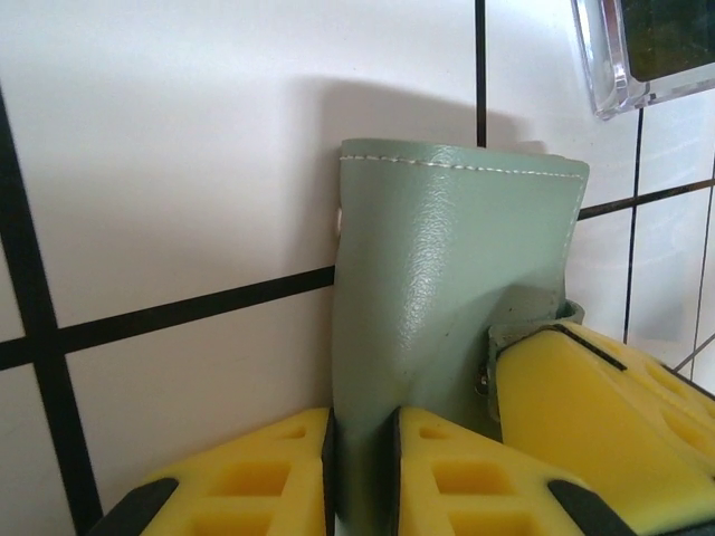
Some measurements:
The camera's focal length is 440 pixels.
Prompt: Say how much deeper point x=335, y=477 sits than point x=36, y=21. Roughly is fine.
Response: About 30 mm.

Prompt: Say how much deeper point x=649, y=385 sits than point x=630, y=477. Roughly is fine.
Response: About 22 mm.

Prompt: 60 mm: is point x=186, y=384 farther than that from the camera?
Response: yes

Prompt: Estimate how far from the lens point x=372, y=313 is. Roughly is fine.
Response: Close to 79 mm.

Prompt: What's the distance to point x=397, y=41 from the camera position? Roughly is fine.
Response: Roughly 93 mm.

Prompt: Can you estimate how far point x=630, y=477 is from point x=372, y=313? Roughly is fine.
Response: Roughly 51 mm.

